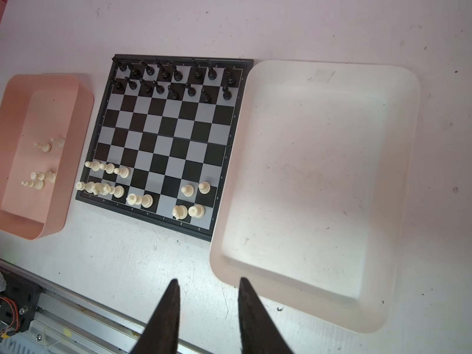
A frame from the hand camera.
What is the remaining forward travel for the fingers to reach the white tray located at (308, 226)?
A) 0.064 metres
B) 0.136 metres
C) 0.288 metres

B

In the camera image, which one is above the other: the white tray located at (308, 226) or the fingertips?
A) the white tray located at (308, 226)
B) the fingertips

A

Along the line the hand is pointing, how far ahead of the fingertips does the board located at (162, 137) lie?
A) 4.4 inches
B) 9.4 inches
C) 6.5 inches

B

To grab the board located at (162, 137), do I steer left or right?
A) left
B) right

A

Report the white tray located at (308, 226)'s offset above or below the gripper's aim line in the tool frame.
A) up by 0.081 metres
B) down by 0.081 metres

B

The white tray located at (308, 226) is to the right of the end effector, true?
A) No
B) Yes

B

